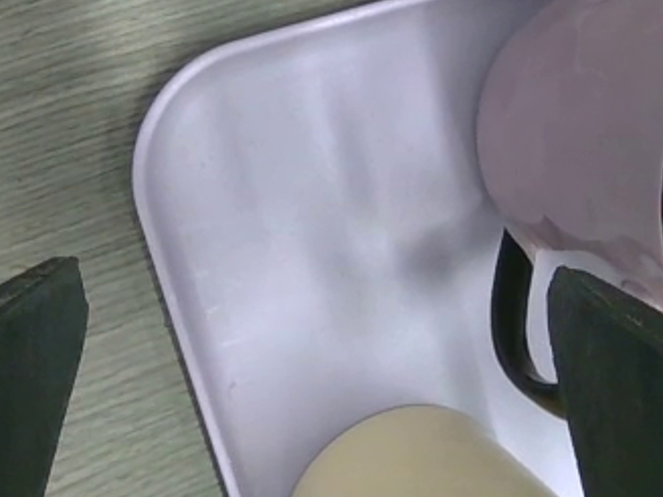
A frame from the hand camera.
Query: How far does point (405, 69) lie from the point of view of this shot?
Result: 22.2 cm
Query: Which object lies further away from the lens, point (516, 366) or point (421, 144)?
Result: Point (421, 144)
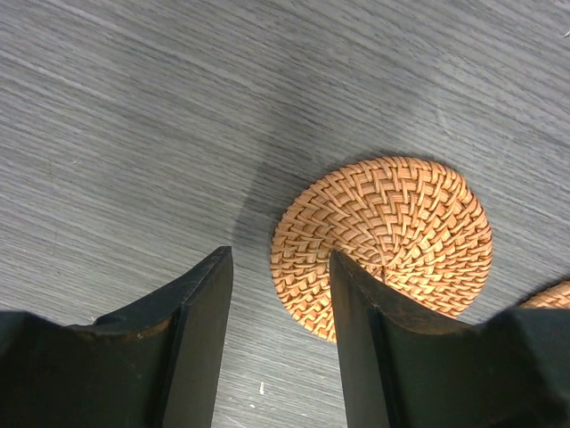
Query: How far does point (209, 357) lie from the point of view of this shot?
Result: 10.4 cm
